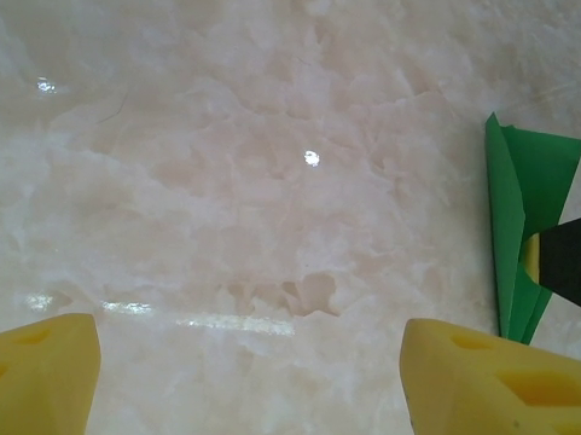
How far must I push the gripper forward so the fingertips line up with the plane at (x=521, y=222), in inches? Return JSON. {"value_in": 8.1}
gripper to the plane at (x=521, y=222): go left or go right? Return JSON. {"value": "right"}
